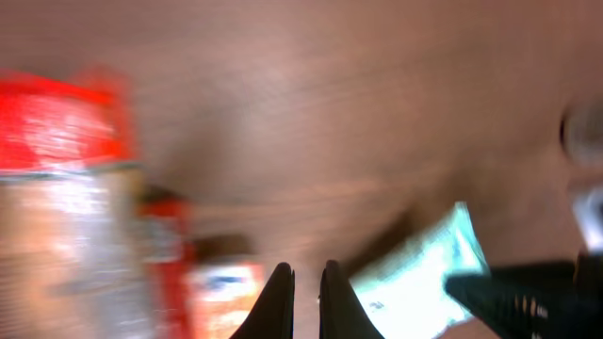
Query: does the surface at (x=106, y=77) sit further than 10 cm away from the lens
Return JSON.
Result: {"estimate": true}
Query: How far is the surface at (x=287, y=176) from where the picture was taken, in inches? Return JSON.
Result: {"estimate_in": 10.6}
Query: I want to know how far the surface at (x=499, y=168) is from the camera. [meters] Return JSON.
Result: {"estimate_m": 0.329}
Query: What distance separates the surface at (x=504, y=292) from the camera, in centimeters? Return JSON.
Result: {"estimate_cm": 21.9}
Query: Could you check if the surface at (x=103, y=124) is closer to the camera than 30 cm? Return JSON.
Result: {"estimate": true}
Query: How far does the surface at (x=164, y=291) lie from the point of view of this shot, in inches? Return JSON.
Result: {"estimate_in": 8.9}
